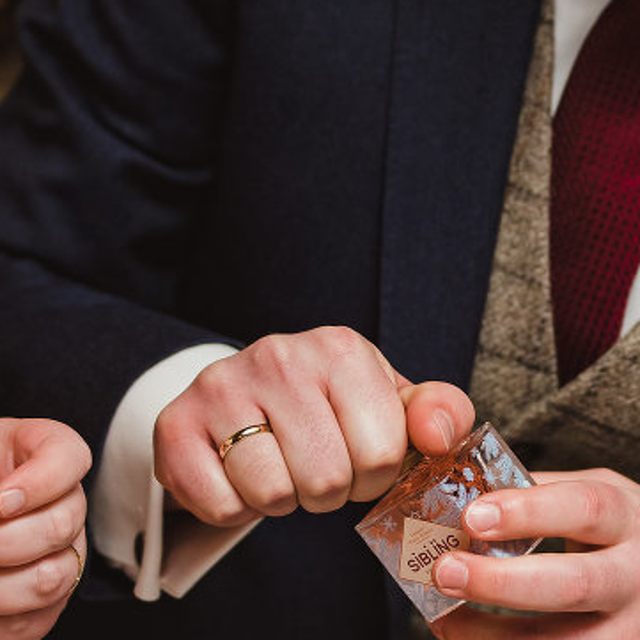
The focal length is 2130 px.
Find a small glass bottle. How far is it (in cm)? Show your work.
Location: (440, 515)
Edge pixels: (392, 578), (500, 438)
Size in the image = √((500 - 392)² + (578 - 438)²) = 177 px
True size ≈ 5.7 cm
Depth = focal length · true size / size in the image = 2130 · 5.7 / 177 = 68.6 cm
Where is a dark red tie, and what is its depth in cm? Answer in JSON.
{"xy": [623, 132], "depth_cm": 85.3}
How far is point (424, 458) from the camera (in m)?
0.689
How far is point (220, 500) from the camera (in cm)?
69.5
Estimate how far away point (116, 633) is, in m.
0.884
